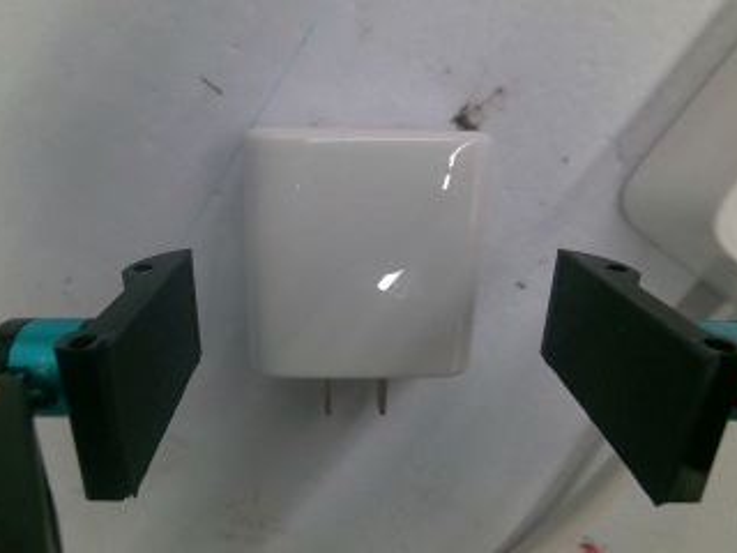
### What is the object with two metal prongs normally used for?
It is plugged into a wall outlet to power or charge a device.

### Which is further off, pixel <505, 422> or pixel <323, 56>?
Pixel <505, 422>.

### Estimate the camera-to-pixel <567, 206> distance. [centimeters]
12.3 centimetres.

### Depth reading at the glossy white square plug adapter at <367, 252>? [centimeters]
9.0 centimetres.

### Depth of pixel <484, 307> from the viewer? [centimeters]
12.8 centimetres.

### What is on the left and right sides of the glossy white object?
A black gripper finger is on each side of it.

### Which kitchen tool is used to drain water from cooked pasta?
A colander

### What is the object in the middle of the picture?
It is a white plug-in power adapter.

